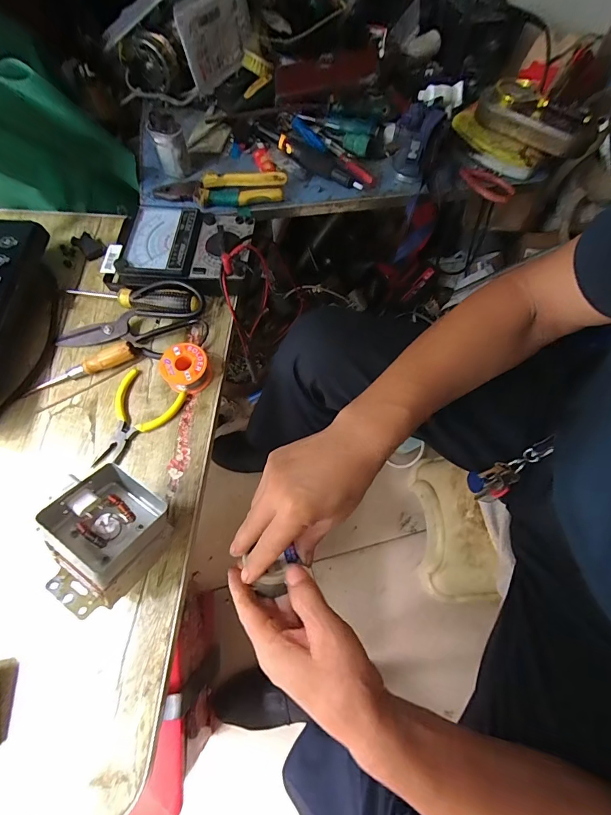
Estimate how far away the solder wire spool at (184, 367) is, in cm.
45.1
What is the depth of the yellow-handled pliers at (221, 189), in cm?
57.8
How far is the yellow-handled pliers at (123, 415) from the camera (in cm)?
43.7
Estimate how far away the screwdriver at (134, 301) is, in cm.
48.3
